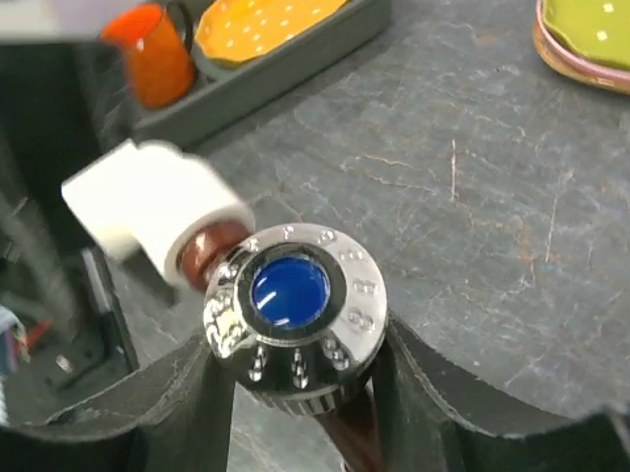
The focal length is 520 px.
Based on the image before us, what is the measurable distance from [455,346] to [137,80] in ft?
1.476

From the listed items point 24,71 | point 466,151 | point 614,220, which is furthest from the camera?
point 466,151

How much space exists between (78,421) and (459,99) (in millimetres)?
467

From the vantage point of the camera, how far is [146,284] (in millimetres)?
218

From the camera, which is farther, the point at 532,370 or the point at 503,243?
the point at 503,243

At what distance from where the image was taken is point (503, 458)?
0.145 ft

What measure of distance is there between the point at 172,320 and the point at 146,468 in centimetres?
39.8

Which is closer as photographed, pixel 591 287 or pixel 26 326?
pixel 591 287

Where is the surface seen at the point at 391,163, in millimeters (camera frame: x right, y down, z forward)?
(68, -64, 460)

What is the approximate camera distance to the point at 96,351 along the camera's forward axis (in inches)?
17.04

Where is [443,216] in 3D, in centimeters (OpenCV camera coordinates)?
(10.3, -1.6, 41.3)

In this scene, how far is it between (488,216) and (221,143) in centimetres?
28.9

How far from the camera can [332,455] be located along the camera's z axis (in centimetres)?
33.6

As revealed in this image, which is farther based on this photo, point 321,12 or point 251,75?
point 321,12

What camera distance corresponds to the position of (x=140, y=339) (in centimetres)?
43.8

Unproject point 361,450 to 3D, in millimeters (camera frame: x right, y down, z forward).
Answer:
(13, 59, 140)

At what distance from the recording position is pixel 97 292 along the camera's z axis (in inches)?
18.95

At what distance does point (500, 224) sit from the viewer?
394 millimetres

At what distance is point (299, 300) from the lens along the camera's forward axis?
0.353 feet

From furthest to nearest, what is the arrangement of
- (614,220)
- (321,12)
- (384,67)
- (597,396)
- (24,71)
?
(321,12), (384,67), (614,220), (597,396), (24,71)

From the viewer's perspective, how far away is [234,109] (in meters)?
0.539

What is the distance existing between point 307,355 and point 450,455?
0.050 meters

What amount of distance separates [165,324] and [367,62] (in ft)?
1.107
